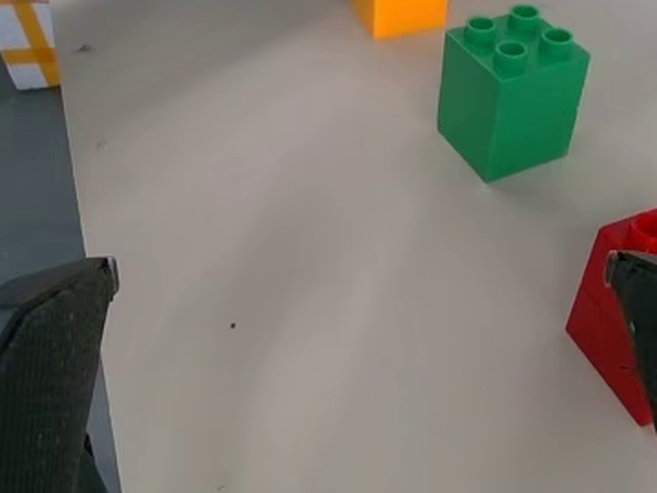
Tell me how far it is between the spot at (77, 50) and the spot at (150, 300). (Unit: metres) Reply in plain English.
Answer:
The spot at (150, 300) lies at a distance from the spot at (77, 50) of about 0.14 metres.
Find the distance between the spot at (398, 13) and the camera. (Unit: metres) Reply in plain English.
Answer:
The z-distance from the camera to the spot at (398, 13) is 0.28 metres.
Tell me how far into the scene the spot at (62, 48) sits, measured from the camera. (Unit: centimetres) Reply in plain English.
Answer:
From the lens, the spot at (62, 48) is about 28 centimetres away.
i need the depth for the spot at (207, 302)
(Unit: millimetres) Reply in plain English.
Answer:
The depth of the spot at (207, 302) is 194 millimetres.
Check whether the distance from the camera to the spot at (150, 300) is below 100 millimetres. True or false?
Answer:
false
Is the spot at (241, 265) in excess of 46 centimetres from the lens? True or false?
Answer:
false
